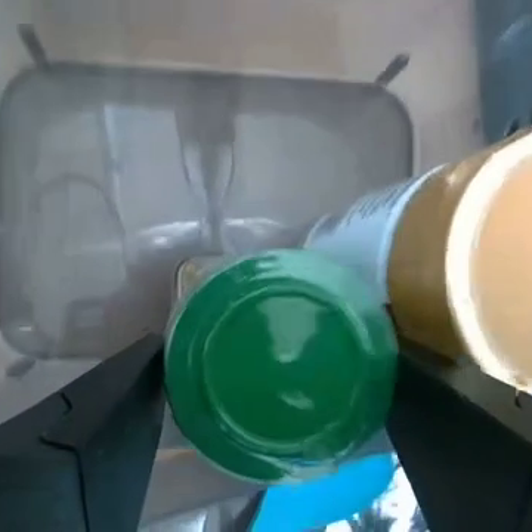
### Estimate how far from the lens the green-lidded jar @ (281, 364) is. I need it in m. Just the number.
0.086

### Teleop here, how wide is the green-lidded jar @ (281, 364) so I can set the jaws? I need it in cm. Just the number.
4.4

